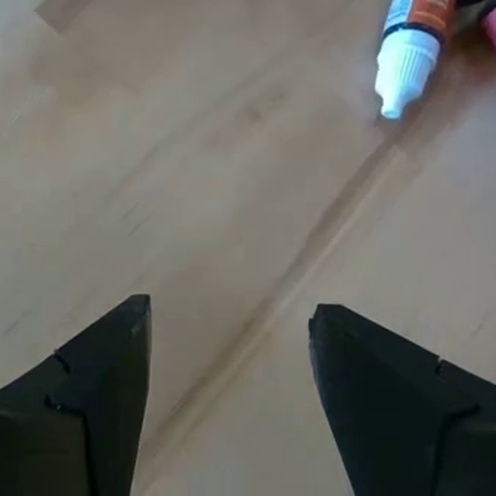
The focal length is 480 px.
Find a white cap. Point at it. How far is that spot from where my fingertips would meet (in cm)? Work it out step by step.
Where the fingertips would meet: pixel (235, 318), depth ≈ 11.0 cm
White cap: pixel (409, 53), depth ≈ 14.7 cm
Ahead = object depth - fingertip depth = 14.7 - 11.0 = 3.7 cm
Right of the fingertips ≈ 5.7 cm
Down from the fingertips ≈ -7.5 cm
Distance = √(ahead² + right² + down²) = √(3.7² + 5.7² + (-7.5)²) = 10.1 cm
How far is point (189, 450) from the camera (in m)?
0.142
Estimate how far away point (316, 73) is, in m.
0.161
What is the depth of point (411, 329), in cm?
15.1
